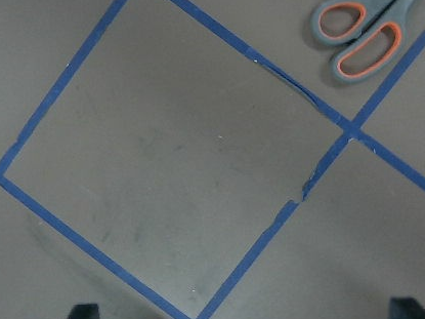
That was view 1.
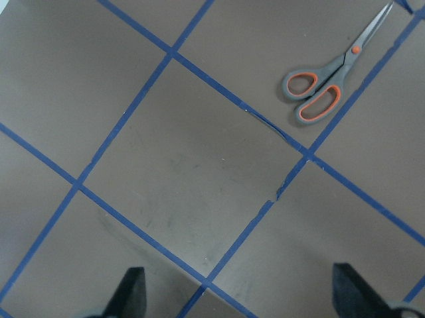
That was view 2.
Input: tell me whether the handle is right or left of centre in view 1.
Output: right
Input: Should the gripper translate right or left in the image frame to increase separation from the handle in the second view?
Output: left
